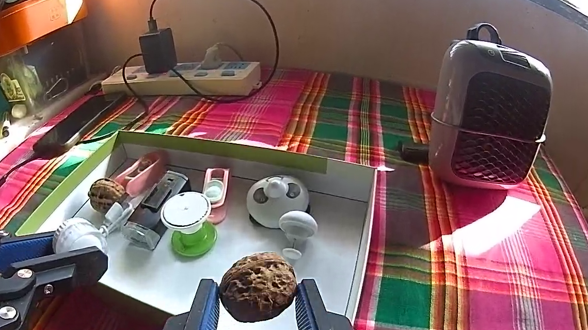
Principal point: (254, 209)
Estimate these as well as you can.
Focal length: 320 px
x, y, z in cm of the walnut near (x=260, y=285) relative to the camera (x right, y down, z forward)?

[0.2, 2.7, 10.9]

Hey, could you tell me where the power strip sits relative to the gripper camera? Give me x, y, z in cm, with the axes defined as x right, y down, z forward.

[-2.5, -17.1, 39.1]

